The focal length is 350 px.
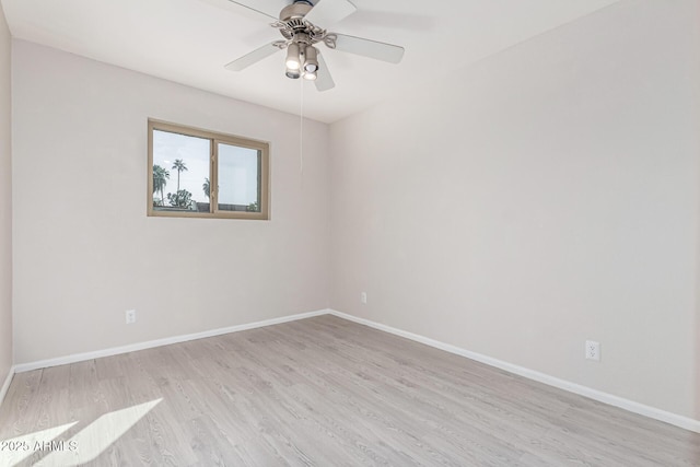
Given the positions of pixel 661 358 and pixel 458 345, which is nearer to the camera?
pixel 661 358

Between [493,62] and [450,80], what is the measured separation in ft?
1.37

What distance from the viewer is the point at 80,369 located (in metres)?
2.67

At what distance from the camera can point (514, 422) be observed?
198 cm

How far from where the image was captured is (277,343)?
3.31 meters

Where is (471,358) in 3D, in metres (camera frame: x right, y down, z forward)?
(1.02, 1.04, 2.96)

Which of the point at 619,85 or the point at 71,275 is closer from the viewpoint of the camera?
the point at 619,85

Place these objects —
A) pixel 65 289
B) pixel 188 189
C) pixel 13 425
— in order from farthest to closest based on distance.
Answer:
pixel 188 189 → pixel 65 289 → pixel 13 425

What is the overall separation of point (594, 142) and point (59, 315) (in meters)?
4.03

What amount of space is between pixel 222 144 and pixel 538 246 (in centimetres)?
311

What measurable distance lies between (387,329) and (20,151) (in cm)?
342

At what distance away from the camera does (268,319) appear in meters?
3.97

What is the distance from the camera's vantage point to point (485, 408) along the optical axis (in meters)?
2.14

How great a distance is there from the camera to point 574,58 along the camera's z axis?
92.4 inches

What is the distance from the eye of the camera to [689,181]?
6.32 ft

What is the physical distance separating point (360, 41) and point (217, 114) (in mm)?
2016

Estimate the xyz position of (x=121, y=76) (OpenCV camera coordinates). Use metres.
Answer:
(-1.93, -1.33, 3.00)

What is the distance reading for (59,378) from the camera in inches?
98.1

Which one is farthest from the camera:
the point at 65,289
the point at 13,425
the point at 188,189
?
the point at 188,189

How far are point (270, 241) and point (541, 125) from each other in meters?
2.83

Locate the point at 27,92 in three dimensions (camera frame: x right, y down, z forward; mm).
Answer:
(-2365, -1036, 2598)

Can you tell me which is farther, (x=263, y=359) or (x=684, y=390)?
(x=263, y=359)

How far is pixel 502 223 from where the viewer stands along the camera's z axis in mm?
2756
